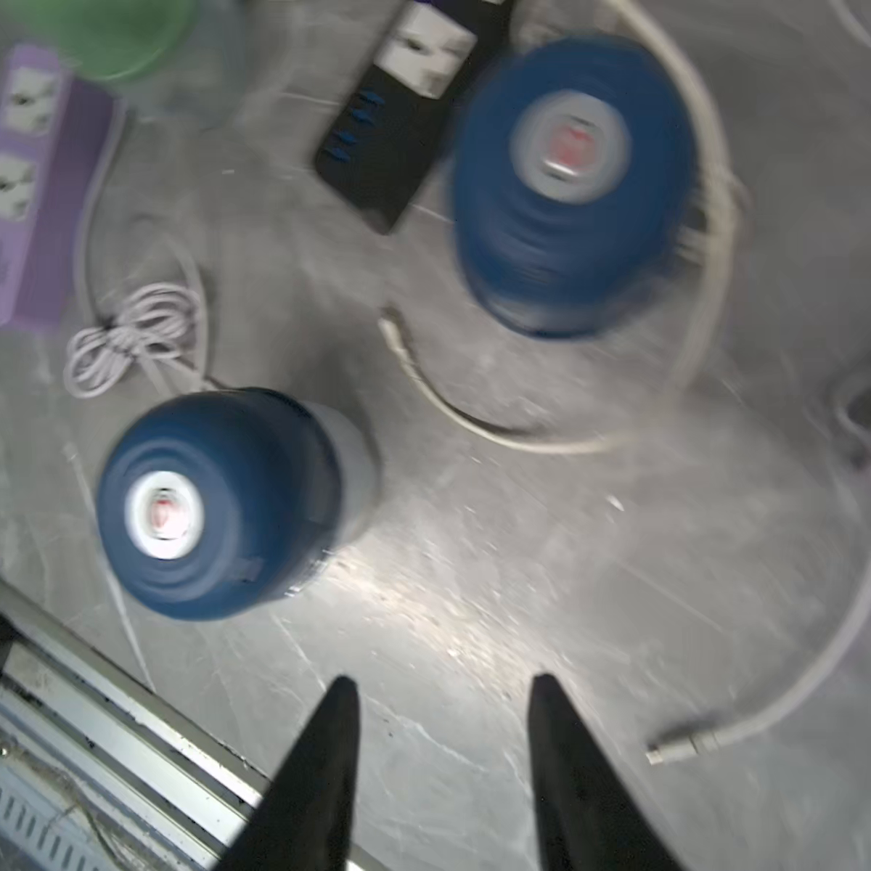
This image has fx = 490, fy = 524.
- the black power strip seen at column 443, row 41 depth along approach from the gripper tips: 23 cm
- up/down move to align with the black power strip seen at column 443, row 41 (tool frame): Up by 14 cm
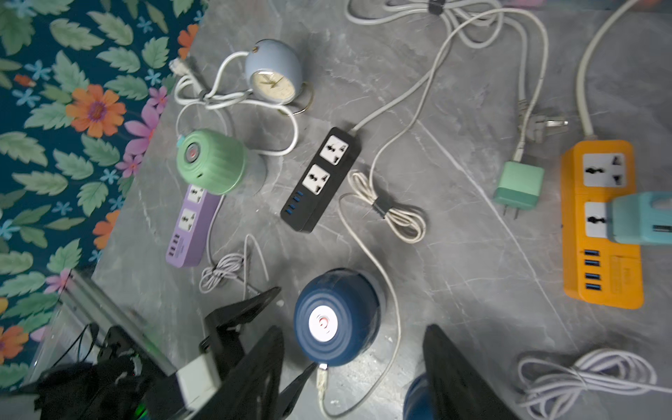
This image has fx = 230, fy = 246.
- the green charger block seen at column 519, row 188 depth along approach from the gripper tips: 19 cm
- up/down move to align with the pale blue alarm clock (tool frame): Up by 9 cm
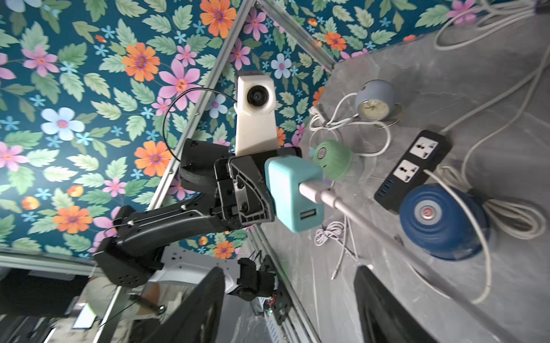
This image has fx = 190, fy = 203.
- the teal adapter seen at column 289, row 170 depth along approach from the gripper tips: 4 cm
- up/down move to align with the teal adapter seen at column 289, row 170 (tool frame): Up by 3 cm
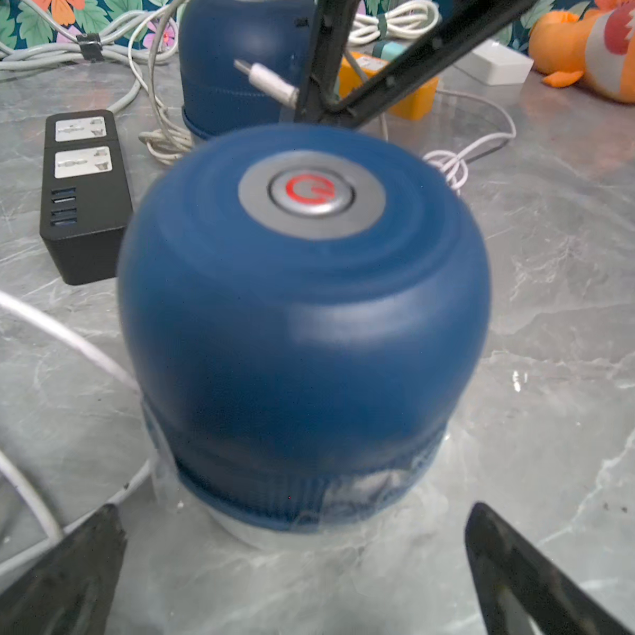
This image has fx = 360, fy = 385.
- the black power strip depth along approach from the gripper tips: 16 cm
- up/down move to align with the black power strip (tool frame): Up by 5 cm
